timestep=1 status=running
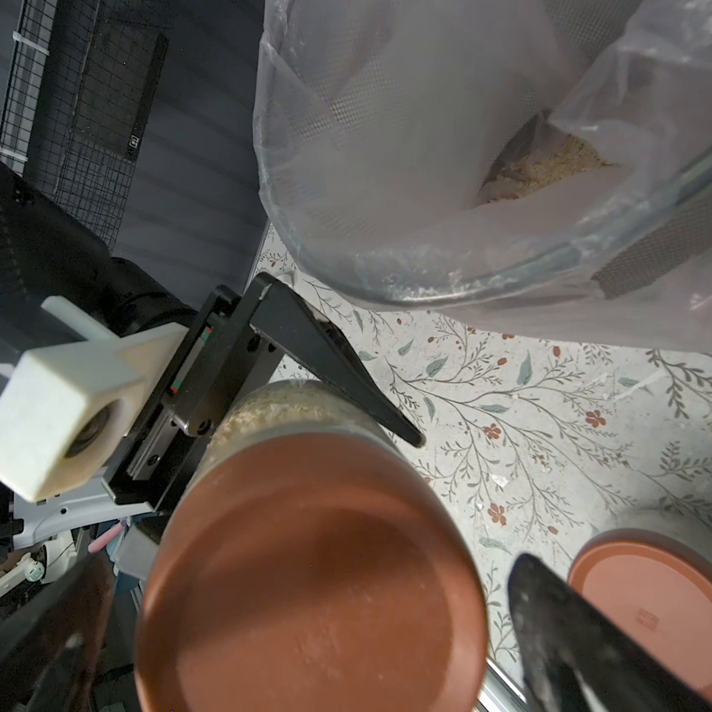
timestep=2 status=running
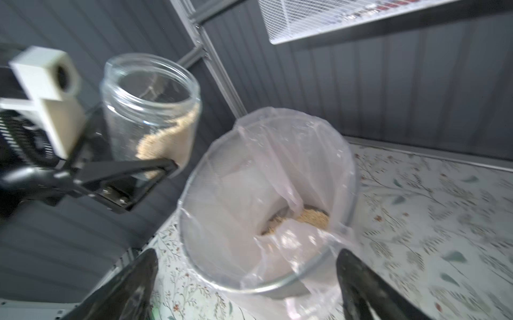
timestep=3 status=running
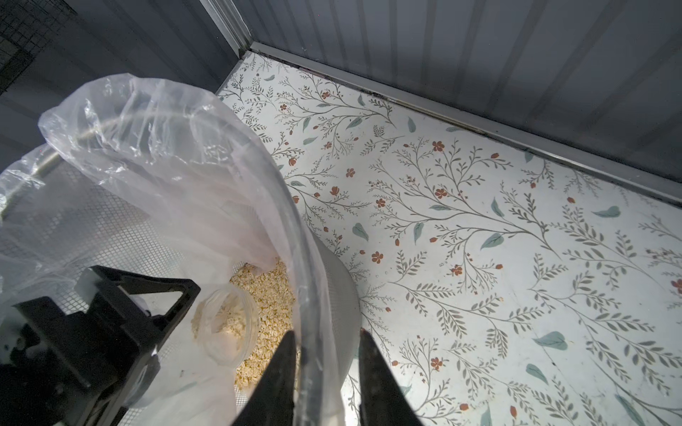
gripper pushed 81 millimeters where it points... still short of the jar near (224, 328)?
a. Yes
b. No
a. Yes
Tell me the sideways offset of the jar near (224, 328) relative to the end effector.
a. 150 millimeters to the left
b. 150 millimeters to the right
a. 150 millimeters to the left
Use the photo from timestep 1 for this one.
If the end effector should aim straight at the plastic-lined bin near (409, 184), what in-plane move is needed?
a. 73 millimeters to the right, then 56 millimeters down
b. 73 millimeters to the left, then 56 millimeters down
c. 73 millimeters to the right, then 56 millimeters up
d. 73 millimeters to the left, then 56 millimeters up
c. 73 millimeters to the right, then 56 millimeters up
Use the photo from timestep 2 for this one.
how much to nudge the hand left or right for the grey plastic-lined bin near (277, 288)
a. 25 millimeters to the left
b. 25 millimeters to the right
b. 25 millimeters to the right
